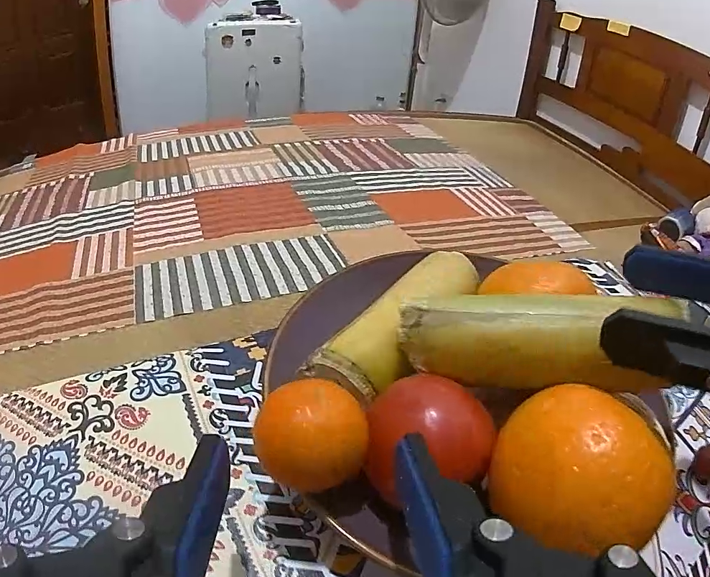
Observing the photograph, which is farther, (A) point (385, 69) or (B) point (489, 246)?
(A) point (385, 69)

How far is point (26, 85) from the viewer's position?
174.9cm

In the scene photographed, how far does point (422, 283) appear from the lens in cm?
20.1

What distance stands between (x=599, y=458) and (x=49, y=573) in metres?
0.132

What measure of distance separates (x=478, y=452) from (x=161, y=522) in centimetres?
9.6

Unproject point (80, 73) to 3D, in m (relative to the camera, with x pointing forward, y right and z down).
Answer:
(1.871, -1.452, -1.232)

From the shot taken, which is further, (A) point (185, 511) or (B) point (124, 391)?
(B) point (124, 391)

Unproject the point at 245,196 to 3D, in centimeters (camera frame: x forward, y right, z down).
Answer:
(76.4, -19.2, -16.7)

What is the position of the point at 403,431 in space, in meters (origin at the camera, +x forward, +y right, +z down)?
(0.131, 0.016, 0.044)

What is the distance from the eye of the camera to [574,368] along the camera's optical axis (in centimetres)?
13.5

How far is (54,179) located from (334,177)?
0.634 metres

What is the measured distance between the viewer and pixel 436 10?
1479 millimetres

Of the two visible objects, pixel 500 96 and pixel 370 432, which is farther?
pixel 500 96

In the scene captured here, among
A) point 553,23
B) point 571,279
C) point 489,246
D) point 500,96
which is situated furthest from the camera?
point 500,96

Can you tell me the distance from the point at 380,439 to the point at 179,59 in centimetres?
200.1

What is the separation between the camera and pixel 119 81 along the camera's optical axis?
157.9 centimetres

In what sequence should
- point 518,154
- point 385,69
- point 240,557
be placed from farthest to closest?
point 385,69 > point 518,154 > point 240,557

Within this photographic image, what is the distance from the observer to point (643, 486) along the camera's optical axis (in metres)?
0.094

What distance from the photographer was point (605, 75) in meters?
1.186

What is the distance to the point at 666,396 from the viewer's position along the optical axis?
21.8 centimetres

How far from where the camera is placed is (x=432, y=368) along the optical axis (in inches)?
6.17

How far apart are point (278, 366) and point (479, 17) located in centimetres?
200.8

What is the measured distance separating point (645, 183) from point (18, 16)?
114.69 inches
